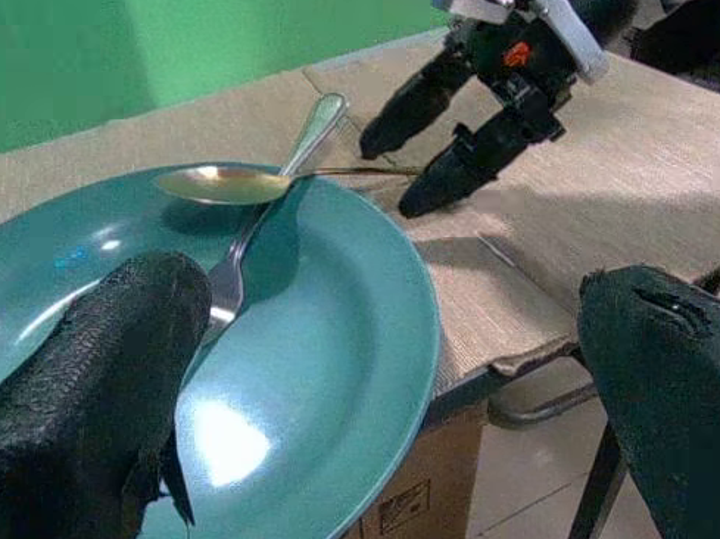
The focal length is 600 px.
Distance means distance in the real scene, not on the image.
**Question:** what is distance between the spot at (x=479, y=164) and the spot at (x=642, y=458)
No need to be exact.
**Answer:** About 8 in, straight-line.

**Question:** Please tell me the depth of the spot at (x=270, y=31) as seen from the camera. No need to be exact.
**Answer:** It's about 18 in away.

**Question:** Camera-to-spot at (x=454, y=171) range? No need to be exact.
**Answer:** Roughly 11 in from the viewpoint.

